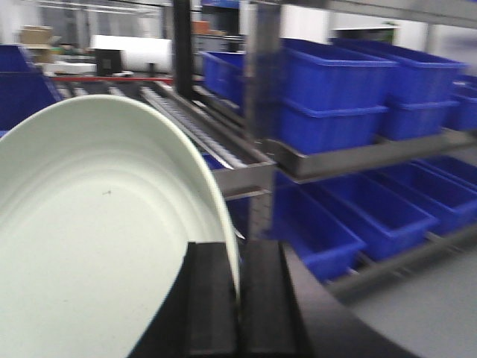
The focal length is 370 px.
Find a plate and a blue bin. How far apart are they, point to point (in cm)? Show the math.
Plate: at (108, 192), depth ≈ 18.4 cm
Blue bin: at (329, 77), depth ≈ 108.0 cm
Difference in the image plane ≈ 42.8 cm
Depth difference = 108.0 - 18.4 = 89.6 cm
Total distance = √(difference in the image plane² + depth difference²) = √(42.8² + 89.6²) = 99.3 cm
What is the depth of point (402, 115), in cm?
132.9
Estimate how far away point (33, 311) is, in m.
0.180
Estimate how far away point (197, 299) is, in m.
0.088
